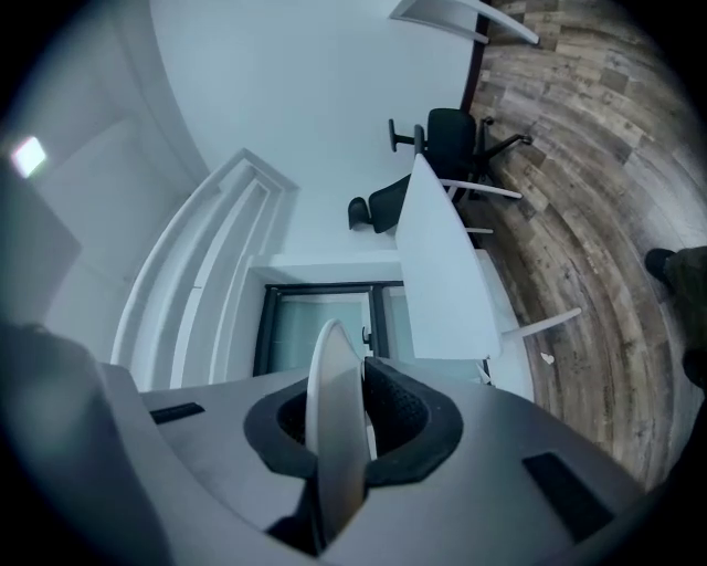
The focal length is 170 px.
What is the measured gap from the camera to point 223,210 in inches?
39.47

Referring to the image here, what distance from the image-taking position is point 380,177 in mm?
1469

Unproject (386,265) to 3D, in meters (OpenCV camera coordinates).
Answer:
(0.206, -0.094, 1.083)

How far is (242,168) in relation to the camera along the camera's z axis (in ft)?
4.015

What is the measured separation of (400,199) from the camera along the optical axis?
108.7 cm

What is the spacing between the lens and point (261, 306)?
1.207 m

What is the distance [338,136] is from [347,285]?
4.095 feet

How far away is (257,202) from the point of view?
1.459 meters

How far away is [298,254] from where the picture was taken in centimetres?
108.5

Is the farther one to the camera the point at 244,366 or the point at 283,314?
the point at 283,314

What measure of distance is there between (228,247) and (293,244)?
1.693ft

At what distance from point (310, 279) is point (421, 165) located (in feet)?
3.240

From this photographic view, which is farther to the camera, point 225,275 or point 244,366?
point 225,275

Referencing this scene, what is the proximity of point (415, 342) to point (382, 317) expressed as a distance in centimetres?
39.5

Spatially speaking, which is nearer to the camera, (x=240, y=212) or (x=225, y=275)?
(x=225, y=275)

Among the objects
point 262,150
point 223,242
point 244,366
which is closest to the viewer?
point 244,366

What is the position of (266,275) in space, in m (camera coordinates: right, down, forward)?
(-0.653, -0.032, 1.156)

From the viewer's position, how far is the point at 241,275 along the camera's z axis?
1016 mm

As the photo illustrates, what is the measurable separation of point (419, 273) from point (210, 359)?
4.261 ft

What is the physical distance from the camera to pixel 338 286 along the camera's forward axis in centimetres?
127.2

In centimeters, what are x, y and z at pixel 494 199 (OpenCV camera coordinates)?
(101.3, -58.5, 93.2)

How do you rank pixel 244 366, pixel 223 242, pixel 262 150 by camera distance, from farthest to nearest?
pixel 262 150 > pixel 223 242 > pixel 244 366

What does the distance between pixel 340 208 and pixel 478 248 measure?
1.195 metres
